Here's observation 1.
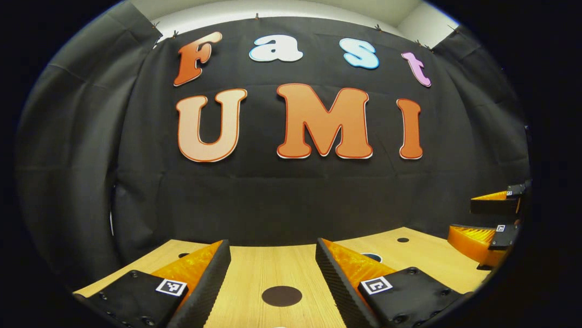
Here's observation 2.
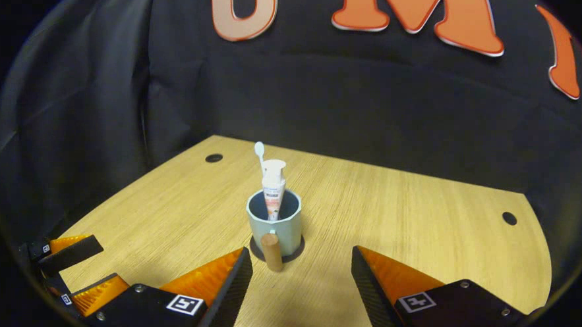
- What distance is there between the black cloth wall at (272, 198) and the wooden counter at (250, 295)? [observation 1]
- 38.1 cm
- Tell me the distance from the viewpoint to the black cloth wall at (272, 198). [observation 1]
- 60.3 cm
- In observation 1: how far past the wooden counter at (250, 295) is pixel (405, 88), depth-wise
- 35.3 cm
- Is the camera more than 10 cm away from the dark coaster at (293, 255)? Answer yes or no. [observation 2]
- Yes
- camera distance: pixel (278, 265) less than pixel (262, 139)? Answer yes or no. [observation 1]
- Yes
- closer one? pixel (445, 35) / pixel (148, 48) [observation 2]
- Pixel (445, 35)
